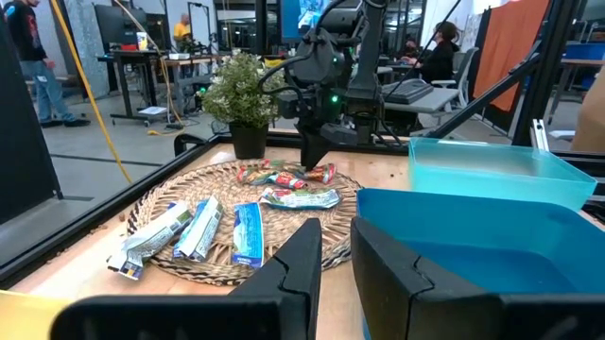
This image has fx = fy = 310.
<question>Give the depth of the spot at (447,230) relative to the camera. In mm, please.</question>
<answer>389 mm</answer>
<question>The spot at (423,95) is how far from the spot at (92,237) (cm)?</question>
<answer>111.7 cm</answer>
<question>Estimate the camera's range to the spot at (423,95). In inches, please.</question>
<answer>45.5 in</answer>
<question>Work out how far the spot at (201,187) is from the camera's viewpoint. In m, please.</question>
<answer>0.535 m</answer>
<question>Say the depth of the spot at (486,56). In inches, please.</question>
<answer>142.4 in</answer>
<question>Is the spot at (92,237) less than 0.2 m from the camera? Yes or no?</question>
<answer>no</answer>
